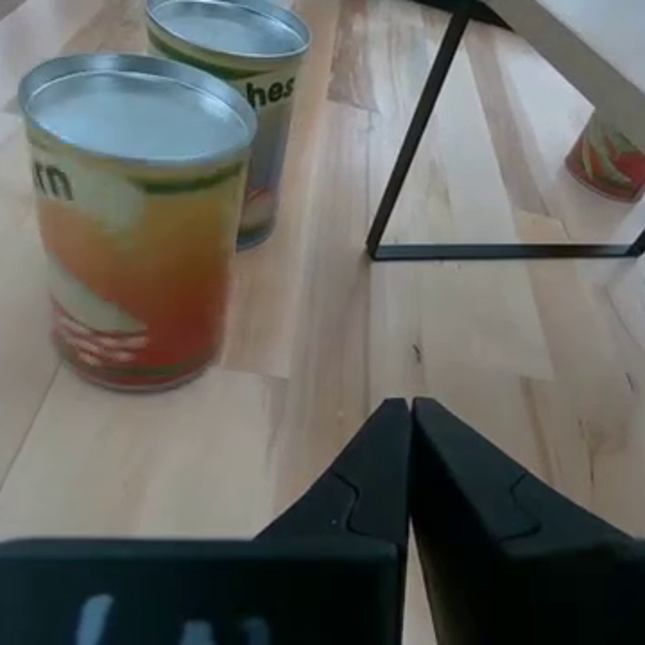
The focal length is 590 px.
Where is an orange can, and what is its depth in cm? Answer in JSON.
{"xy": [133, 219], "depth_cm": 16.6}
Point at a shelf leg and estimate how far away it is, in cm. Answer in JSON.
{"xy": [414, 133], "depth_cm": 26.0}
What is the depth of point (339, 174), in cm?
35.7
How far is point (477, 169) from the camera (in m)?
0.404
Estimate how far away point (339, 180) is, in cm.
35.2
